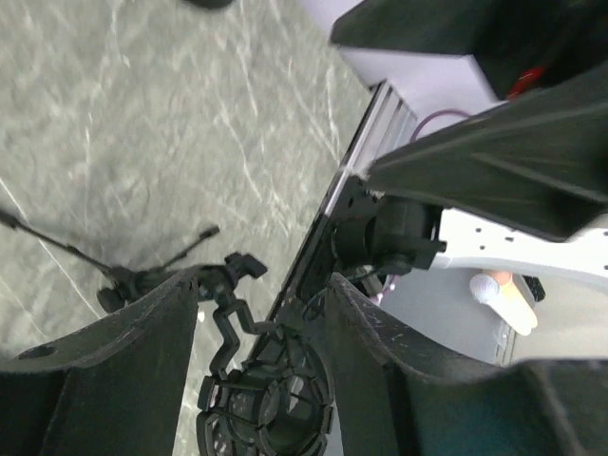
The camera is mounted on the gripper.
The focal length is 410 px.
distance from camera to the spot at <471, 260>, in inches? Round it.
That's 17 inches.
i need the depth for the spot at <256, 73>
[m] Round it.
Roughly 0.50 metres.
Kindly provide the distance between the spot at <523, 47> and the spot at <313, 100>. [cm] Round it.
Best guess: 39 centimetres.
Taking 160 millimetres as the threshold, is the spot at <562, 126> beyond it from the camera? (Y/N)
N
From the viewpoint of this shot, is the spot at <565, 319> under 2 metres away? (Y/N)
Y
